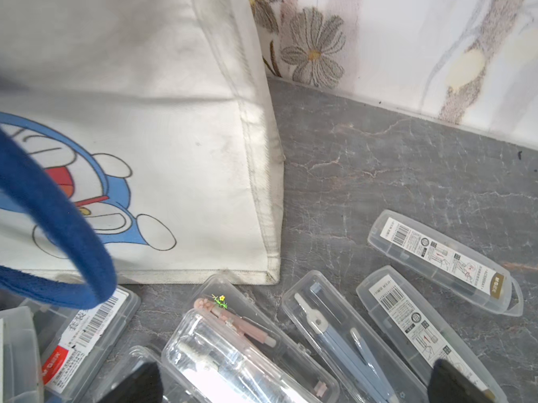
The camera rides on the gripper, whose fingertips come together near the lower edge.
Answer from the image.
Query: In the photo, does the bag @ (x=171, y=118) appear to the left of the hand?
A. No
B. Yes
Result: B
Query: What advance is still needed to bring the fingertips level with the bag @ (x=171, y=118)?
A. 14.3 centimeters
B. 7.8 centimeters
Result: B
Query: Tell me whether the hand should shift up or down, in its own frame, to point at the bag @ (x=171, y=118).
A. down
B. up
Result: B
